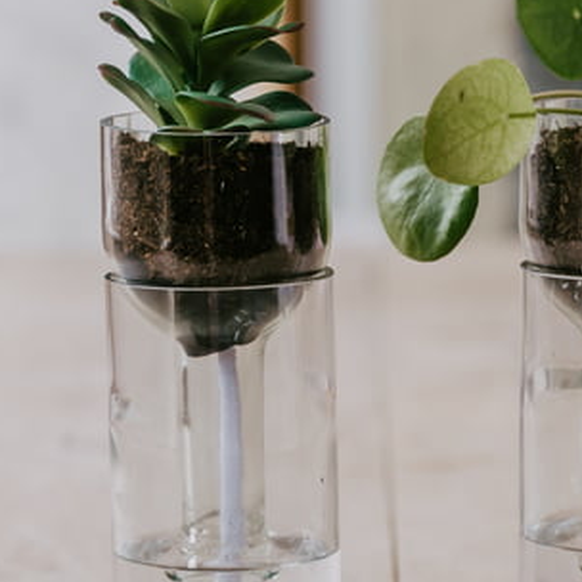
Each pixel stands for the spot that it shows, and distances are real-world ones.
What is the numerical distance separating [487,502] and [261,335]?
1.17 ft

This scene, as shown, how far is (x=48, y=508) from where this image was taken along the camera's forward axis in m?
0.94

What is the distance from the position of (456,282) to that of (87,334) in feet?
1.36

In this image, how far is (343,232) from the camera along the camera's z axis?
2.98 m

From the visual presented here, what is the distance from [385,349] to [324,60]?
5.01 ft

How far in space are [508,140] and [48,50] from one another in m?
2.34

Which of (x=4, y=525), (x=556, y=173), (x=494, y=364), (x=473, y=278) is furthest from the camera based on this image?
(x=473, y=278)

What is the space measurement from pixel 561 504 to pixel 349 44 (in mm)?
2256

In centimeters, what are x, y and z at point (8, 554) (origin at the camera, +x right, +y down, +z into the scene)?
(-13, 12, 86)

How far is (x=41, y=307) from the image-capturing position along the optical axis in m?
1.61

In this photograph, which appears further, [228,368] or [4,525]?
[4,525]

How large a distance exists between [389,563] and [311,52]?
2.09 metres

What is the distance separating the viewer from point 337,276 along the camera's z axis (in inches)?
70.4

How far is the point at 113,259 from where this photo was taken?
0.62m

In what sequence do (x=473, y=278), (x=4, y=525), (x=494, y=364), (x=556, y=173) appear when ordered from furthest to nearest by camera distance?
(x=473, y=278) → (x=494, y=364) → (x=4, y=525) → (x=556, y=173)

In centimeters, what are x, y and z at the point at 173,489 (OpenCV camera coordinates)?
(-4, 7, 64)

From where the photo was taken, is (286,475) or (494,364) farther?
(494,364)

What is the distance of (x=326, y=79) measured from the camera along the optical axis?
2.88 m

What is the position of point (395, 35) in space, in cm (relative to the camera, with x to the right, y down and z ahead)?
(17, -41, 284)

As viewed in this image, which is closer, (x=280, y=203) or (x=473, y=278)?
(x=280, y=203)

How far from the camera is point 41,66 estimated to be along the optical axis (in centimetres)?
285

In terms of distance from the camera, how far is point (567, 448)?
24.9 inches

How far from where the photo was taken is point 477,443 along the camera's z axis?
3.58ft
